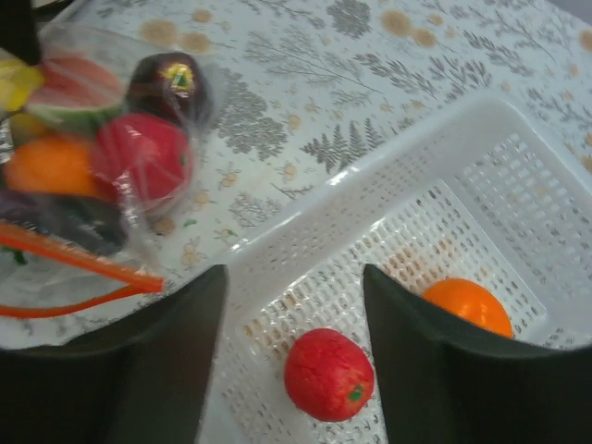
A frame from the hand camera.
- If x increases rightward in the image, is the image x of the orange ball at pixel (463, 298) minus the image x of the purple eggplant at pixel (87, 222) positive or negative?
- positive
- In standard pixel coordinates, does the purple eggplant have a smaller x-coordinate than the orange ball?
- yes
